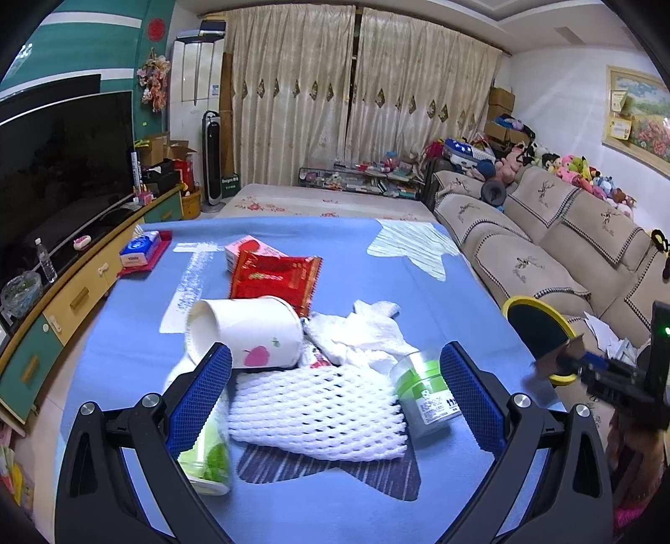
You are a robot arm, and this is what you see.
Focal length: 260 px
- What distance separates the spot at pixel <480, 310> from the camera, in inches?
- 13.6 in
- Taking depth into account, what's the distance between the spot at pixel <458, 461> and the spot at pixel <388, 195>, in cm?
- 250.3 cm
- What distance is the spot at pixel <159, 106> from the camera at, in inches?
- 60.0 in
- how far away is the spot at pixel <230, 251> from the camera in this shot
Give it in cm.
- 33.0 cm
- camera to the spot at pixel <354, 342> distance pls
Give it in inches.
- 10.1 in
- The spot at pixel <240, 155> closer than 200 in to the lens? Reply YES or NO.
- YES
